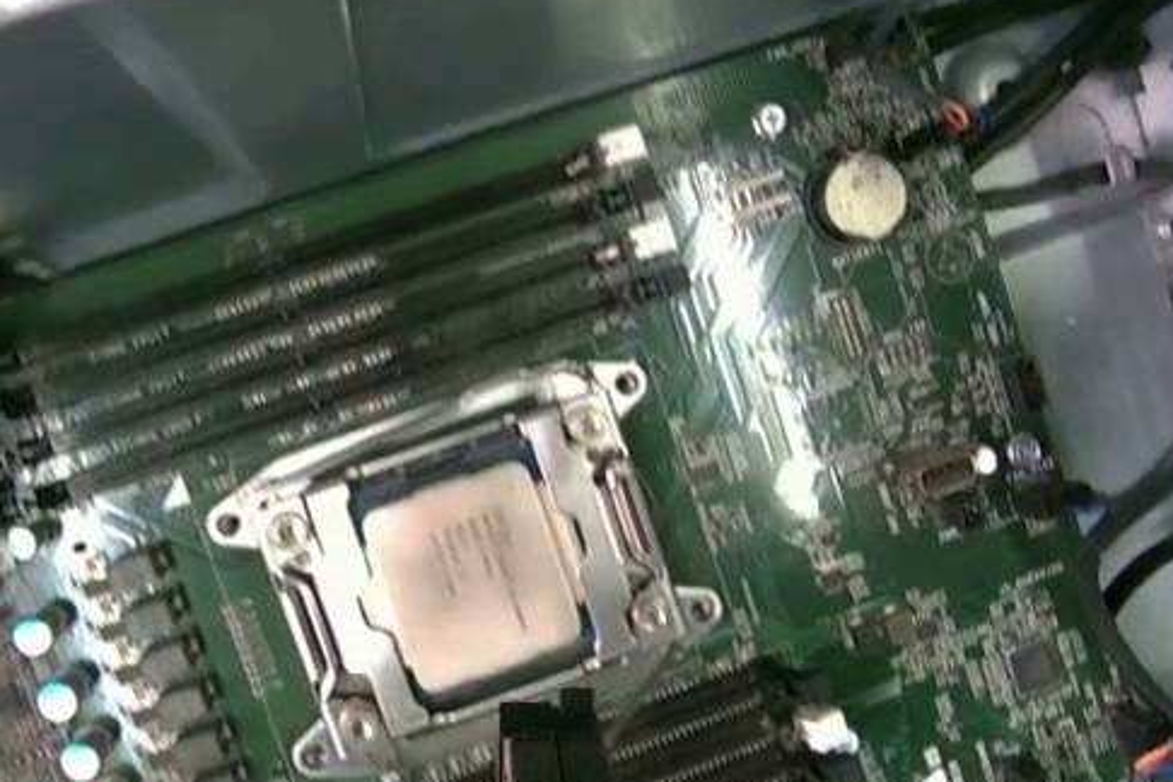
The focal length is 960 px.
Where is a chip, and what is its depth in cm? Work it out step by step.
Location: (476, 585)
Opposite edges: (376, 614), (570, 541)
Size in pixels = sqrt((570 - 376)**2 + (614 - 541)**2) = 207 px
Real size ~ 4.5 cm
Depth = focal length * real size / size in pixels = 960 * 4.5 / 207 = 20.9 cm
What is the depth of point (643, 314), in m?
0.22
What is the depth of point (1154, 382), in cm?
24.9
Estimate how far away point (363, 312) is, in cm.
21.2
